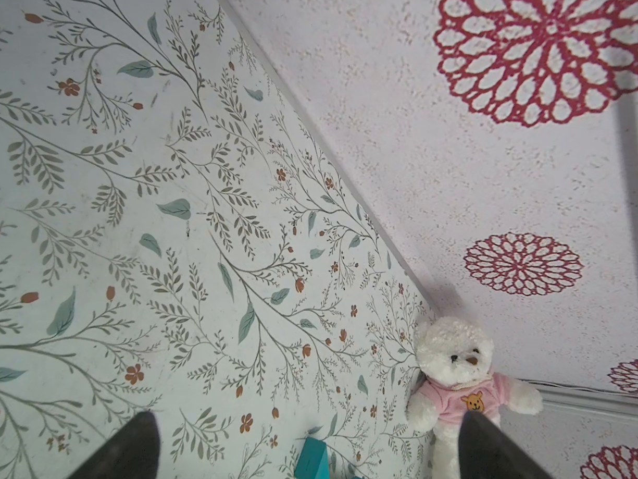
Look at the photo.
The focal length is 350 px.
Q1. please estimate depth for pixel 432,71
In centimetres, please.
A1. 39.6 cm

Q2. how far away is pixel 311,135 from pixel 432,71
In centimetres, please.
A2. 17.2 cm

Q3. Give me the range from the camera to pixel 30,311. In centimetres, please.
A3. 24.0 cm

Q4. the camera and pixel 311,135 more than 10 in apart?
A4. Yes

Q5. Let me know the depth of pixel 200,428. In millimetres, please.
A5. 322 mm

